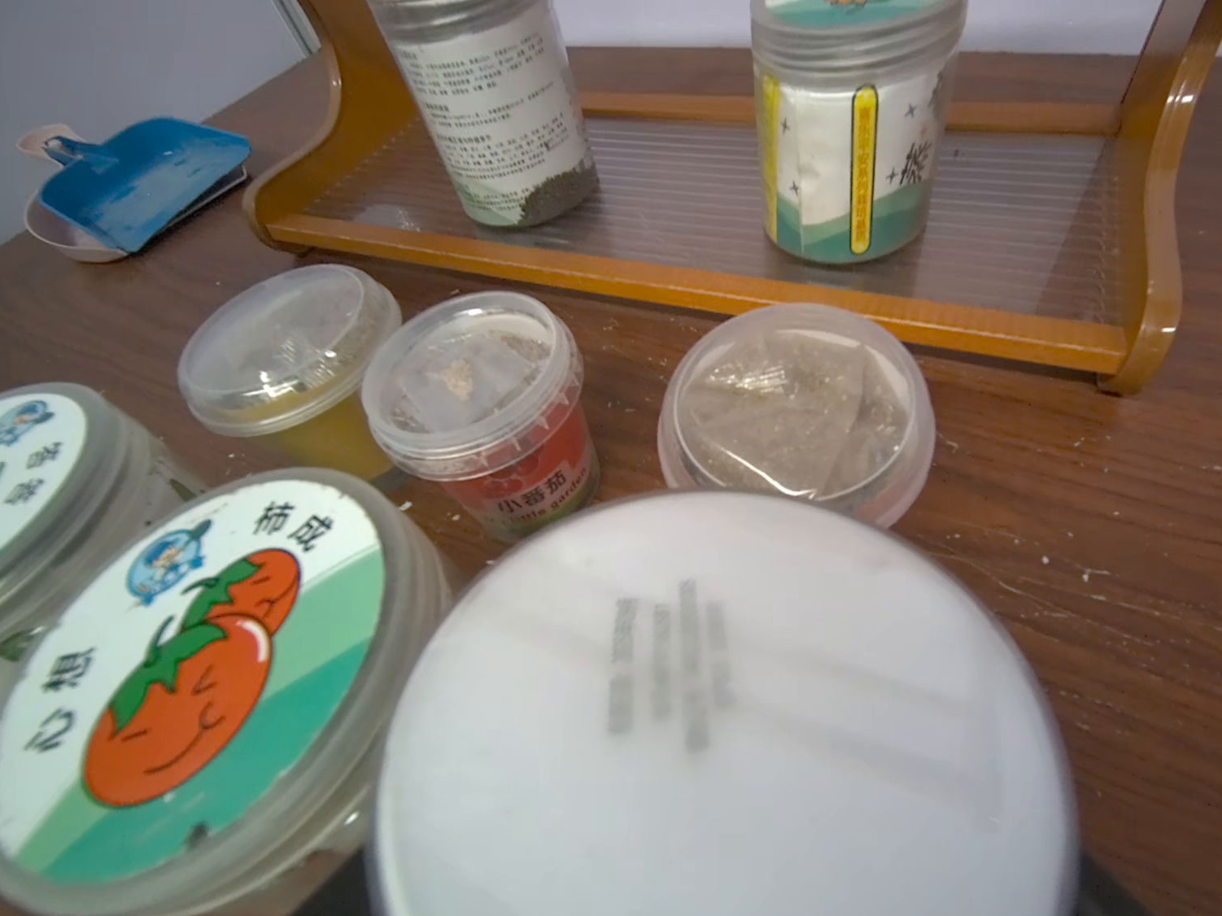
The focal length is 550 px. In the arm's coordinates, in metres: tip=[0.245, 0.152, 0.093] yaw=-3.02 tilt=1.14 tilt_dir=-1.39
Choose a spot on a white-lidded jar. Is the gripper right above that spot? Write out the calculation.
White-lidded jar: pixel (53, 469)
Spot straight below the gripper: (695, 803)
Error right in the picture ≈ -0.176 m
Error up in the picture ≈ 0.076 m
Picture right, in the arm's axes = (cos(yaw), sin(yaw)) = (cos(-3.02), sin(-3.02)) = (-0.993, -0.121)
Picture up, in the arm's axes = (-sin(yaw), cos(yaw)) = (0.121, -0.993)
Move = error right * picture right + error up * picture up = -0.176 * (-0.993, -0.121) + 0.076 * (0.121, -0.993) = (0.184, -0.054) m
Target = tip + move = (0.245, 0.152) + (0.184, -0.054) = (0.429, 0.098) m
Length of the move = sqrt(0.184^2 + (-0.054)^2) = 0.192 m
Lined up (within 0.02 m)? 0.192 >= 0.02, so no
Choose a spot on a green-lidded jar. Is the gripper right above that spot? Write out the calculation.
Green-lidded jar: pixel (183, 734)
Spot straight below the gripper: (695, 803)
Error right in the picture ≈ -0.095 m
Error up in the picture ≈ 0.010 m
Picture right, in the arm's axes = (cos(yaw), sin(yaw)) = (cos(-3.02), sin(-3.02)) = (-0.993, -0.121)
Picture up, in the arm's axes = (-sin(yaw), cos(yaw)) = (0.121, -0.993)
Move = error right * picture right + error up * picture up = -0.095 * (-0.993, -0.121) + 0.010 * (0.121, -0.993) = (0.096, 0.002) m
Target = tip + move = (0.245, 0.152) + (0.096, 0.002) = (0.341, 0.154) m
Length of the move = sqrt(0.096^2 + 0.002^2) = 0.096 m
Lined up (within 0.02 m)? 0.096 >= 0.02, so no
